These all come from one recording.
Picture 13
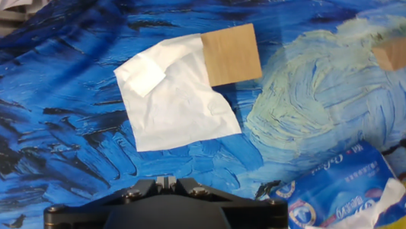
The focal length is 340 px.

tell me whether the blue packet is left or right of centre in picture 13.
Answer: right
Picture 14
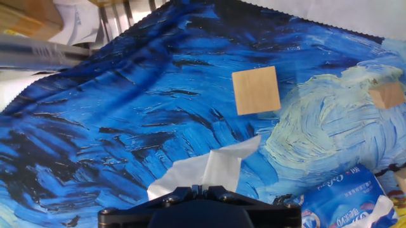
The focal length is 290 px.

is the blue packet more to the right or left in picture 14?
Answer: right
